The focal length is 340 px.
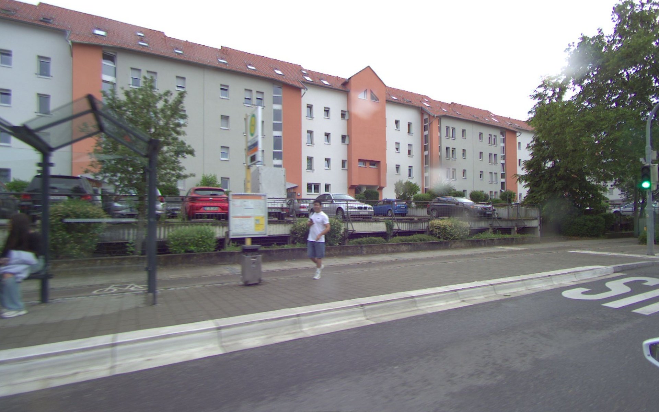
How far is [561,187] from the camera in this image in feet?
84.5

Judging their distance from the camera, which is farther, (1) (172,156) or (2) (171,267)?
(1) (172,156)

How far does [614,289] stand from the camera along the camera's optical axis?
6.35m

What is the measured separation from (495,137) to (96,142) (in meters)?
52.1

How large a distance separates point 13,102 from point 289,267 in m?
27.0

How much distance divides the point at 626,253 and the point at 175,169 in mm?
15705

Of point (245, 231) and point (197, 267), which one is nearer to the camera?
point (245, 231)

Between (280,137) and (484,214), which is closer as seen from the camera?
(484,214)

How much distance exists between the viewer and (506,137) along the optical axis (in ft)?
167

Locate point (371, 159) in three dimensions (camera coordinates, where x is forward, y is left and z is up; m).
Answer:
(39.06, -4.53, 5.49)

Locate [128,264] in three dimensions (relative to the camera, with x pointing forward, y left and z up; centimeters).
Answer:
(926, 558, -149)

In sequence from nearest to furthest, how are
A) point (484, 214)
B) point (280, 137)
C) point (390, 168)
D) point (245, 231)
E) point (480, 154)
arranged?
point (245, 231) < point (484, 214) < point (280, 137) < point (390, 168) < point (480, 154)

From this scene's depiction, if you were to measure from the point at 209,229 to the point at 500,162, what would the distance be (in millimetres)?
50817

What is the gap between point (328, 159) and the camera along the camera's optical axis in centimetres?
3685

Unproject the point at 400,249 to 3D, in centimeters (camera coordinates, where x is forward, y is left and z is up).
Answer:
(1434, -291, -166)

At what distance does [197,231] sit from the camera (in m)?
10.5

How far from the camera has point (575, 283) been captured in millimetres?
6914

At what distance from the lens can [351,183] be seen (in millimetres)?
37477

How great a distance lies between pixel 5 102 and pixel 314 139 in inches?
955

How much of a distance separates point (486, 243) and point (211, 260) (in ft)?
44.1

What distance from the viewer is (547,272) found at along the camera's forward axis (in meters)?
7.51

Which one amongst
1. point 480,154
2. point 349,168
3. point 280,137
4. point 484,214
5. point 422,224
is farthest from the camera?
point 480,154

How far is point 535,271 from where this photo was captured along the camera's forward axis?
24.4ft
